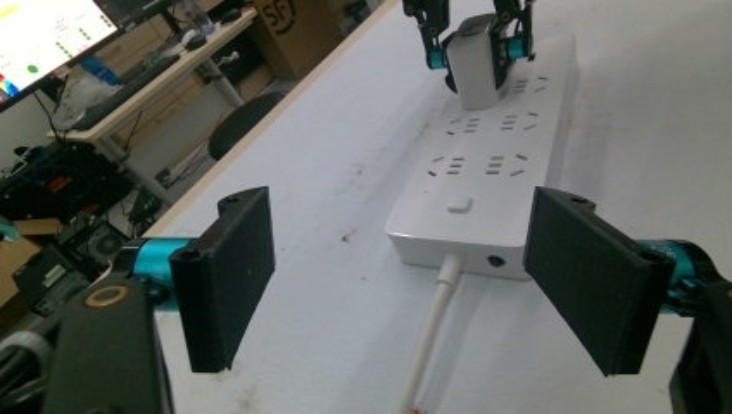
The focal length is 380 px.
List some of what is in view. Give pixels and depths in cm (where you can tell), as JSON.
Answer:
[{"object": "charger", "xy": [475, 69], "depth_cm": 25.7}, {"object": "strip", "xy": [492, 163], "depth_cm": 23.2}, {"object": "cord", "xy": [432, 318]}]

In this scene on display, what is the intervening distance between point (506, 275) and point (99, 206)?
2.69 metres

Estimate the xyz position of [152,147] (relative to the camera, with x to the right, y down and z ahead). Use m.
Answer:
(-0.980, -0.274, 1.711)

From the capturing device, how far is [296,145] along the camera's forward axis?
1.390 feet

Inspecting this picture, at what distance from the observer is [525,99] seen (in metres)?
0.26

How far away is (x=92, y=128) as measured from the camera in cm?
118.2

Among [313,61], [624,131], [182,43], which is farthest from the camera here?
[313,61]

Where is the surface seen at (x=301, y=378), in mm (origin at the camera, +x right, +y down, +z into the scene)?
(-38, 101, 219)

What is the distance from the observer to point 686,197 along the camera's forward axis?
0.20m

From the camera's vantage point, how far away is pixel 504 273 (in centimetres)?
20.4

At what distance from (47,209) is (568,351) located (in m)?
2.72

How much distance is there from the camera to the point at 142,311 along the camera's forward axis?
6.0 centimetres

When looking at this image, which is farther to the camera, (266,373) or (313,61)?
(313,61)

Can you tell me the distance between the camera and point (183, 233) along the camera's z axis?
39.5 centimetres

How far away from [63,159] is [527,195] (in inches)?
103.55

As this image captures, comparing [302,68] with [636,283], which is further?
[302,68]

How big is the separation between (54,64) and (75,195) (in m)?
1.17

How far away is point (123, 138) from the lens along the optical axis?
182.8cm
